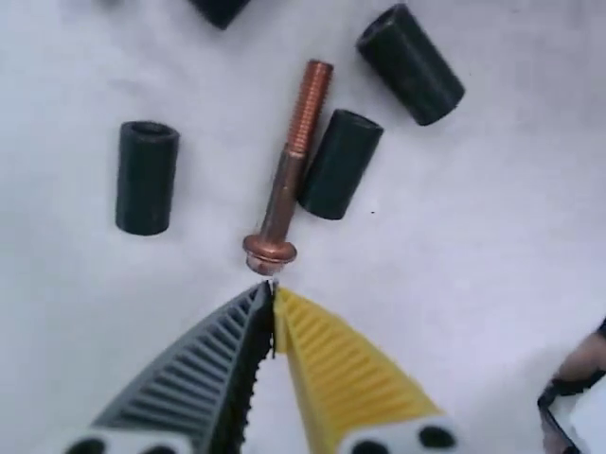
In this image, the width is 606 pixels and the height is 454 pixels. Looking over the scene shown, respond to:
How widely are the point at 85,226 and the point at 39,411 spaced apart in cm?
11.5

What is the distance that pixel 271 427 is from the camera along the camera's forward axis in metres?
0.226

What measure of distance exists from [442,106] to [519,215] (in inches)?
2.70

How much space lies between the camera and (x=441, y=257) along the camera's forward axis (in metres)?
0.182

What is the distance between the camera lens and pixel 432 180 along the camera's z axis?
0.166 metres

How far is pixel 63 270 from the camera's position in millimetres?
179

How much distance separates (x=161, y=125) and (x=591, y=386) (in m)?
0.234

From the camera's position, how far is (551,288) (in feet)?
0.626

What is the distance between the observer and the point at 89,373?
20.5 cm

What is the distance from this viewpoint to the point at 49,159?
6.20 inches

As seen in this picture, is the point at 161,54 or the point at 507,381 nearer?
the point at 161,54

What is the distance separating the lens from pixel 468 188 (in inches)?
6.63

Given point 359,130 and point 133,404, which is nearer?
point 133,404

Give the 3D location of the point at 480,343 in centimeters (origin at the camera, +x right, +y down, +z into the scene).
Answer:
(8.4, 5.4, 20.4)

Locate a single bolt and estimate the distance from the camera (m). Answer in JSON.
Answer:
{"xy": [289, 179], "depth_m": 0.154}

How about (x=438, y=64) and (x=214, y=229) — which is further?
(x=214, y=229)

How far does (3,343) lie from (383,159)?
189 mm

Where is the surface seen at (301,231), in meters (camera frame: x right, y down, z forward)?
(-0.001, 0.001, 0.174)
